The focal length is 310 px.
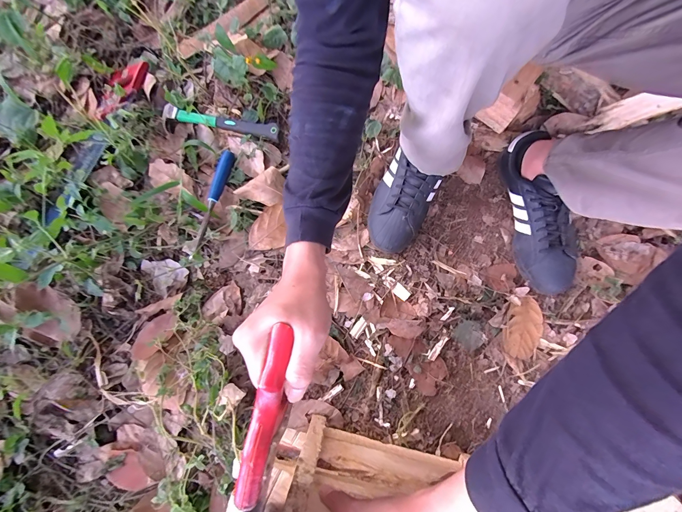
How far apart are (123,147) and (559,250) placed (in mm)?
816

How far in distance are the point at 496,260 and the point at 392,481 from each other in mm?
393

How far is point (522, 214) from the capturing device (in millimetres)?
527

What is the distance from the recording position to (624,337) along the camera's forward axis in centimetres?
18.8

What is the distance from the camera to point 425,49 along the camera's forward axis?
0.209 meters

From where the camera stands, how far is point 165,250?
1.987 ft

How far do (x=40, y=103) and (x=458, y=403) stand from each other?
42.85 inches

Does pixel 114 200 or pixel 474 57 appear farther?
pixel 114 200

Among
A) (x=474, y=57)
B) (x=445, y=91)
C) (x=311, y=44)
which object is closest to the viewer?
(x=474, y=57)

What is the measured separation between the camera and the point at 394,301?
1.830 feet

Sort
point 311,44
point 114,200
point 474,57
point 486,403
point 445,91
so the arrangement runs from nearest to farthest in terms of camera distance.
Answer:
point 474,57 < point 445,91 < point 311,44 < point 486,403 < point 114,200

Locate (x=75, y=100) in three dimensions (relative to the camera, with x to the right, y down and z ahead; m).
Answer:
(-0.558, -0.326, 0.657)

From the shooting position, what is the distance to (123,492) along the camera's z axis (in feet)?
1.692

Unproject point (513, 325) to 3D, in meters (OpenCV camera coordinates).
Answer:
(0.295, 0.118, 0.534)

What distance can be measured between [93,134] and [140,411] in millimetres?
485

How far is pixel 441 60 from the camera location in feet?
0.672

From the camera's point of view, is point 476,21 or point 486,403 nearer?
point 476,21

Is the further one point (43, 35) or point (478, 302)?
point (43, 35)

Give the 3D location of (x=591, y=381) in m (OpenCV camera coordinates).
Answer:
(0.153, 0.076, 0.190)

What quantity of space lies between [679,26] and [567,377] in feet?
1.158

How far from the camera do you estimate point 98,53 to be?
0.669 m

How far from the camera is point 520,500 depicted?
0.201 meters

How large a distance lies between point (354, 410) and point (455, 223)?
0.379m
